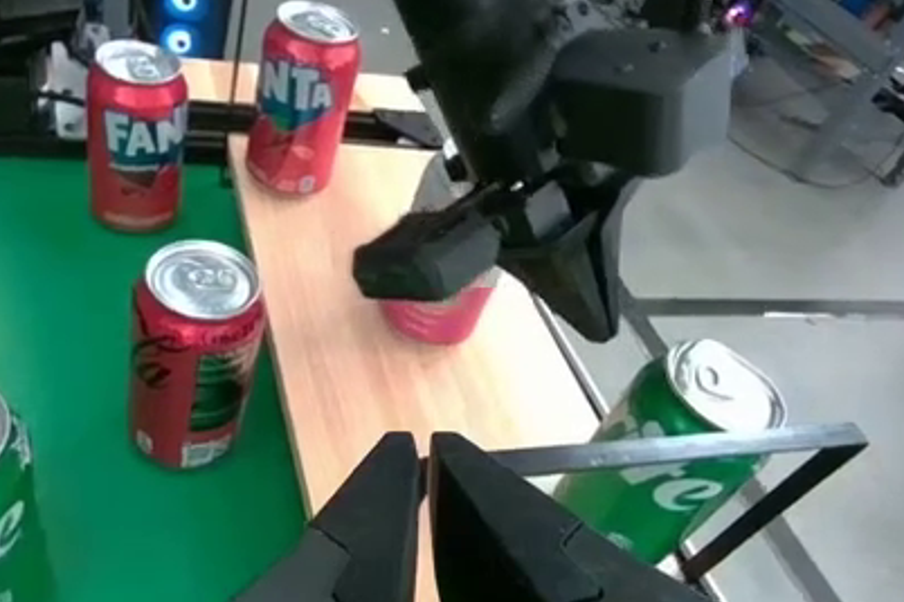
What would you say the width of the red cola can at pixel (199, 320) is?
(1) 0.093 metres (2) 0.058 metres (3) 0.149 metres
2
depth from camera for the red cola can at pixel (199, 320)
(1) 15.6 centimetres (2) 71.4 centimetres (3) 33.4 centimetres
3
